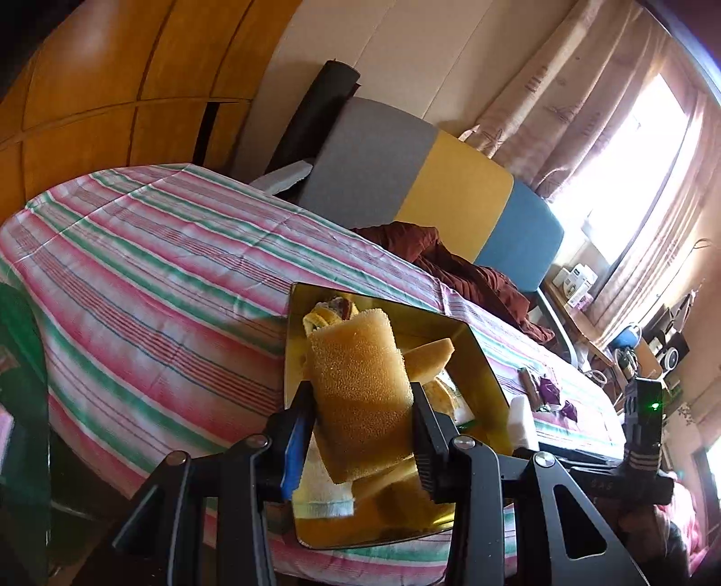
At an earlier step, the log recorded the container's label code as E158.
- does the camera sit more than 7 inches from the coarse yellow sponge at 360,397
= no
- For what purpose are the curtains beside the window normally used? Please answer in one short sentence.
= They are normally used to block light and provide privacy.
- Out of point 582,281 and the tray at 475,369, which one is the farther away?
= point 582,281
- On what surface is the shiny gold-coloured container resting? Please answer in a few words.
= A bed with striped fabric
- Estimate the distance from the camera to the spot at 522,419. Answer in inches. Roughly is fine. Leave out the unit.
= 8
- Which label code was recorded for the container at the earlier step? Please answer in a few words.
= Label code E158
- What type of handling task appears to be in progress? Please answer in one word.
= Pick-and-place
